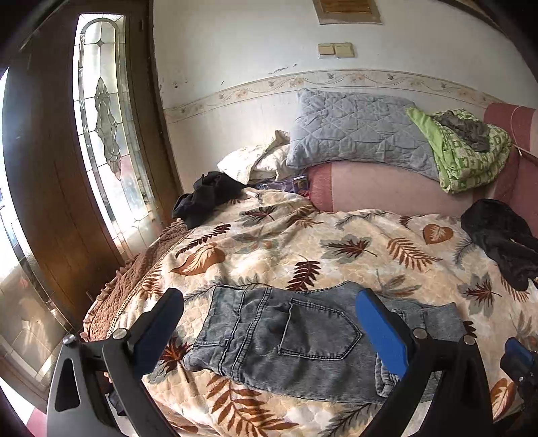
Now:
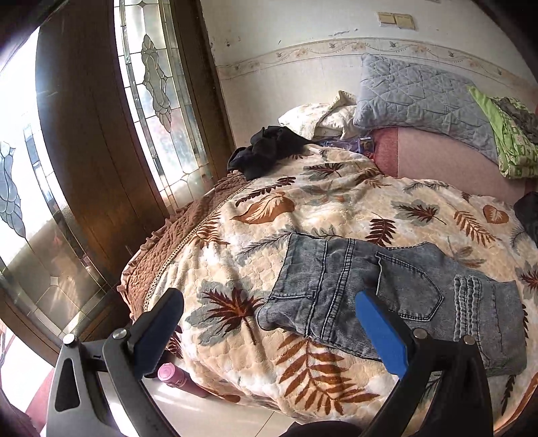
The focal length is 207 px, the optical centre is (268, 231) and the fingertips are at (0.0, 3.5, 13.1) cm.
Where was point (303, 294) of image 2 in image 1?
[218, 343]
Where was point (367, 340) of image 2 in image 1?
[270, 380]
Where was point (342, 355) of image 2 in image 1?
[260, 390]
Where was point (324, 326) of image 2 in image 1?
[233, 369]
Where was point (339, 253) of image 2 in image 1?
[253, 304]
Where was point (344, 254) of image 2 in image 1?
[258, 304]
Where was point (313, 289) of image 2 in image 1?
[227, 338]
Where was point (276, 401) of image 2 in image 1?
[214, 428]
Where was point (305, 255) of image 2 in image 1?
[225, 307]
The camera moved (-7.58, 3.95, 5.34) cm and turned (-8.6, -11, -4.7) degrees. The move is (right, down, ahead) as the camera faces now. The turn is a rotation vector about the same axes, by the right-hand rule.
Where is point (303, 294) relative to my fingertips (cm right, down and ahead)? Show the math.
Match in image 1: (218, 343)
Lens distortion: too large to triangulate
Depth ≈ 24.9 cm
Right of the camera ≈ 4.4 cm
Down from the camera ≈ 8.0 cm
Offset = (right, down, depth) − fingertips = (4.4, 8.0, 24.9) − (0.0, 3.5, 13.1) = (4.4, 4.5, 11.8) cm
Would the fingertips close on that exact spot? no
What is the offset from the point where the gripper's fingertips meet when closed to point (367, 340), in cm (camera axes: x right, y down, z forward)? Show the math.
Match in image 1: (270, 380)
Lens distortion: too large to triangulate
Depth ≈ 18.5 cm
Right of the camera ≈ 10.9 cm
Down from the camera ≈ 12.0 cm
Offset = (right, down, depth) − fingertips = (10.9, 12.0, 18.5) − (0.0, 3.5, 13.1) = (10.9, 8.5, 5.4) cm
Would the fingertips close on that exact spot? no
